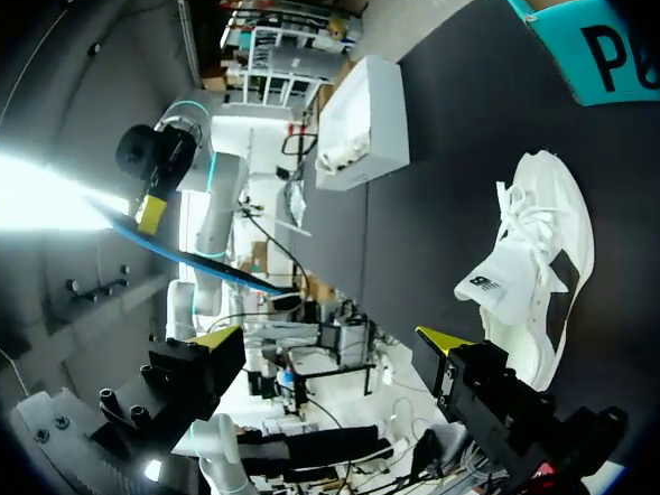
In this image, the depth of the spot at pixel (451, 431) is roughly 0.69 metres.
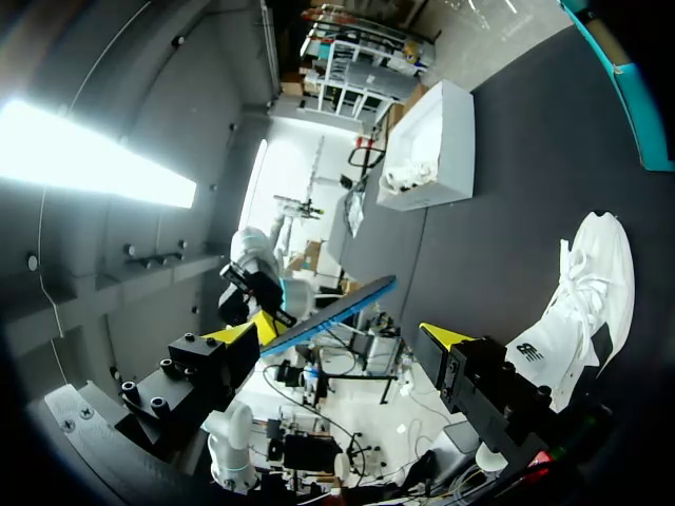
In this image, the depth of the spot at pixel (303, 66) is roughly 3.18 metres.
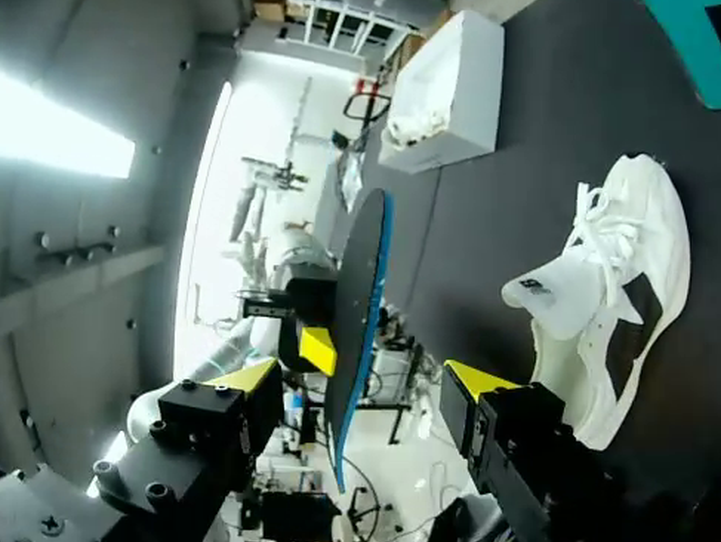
In this image, the depth of the spot at pixel (341, 45) is roughly 4.17 metres.
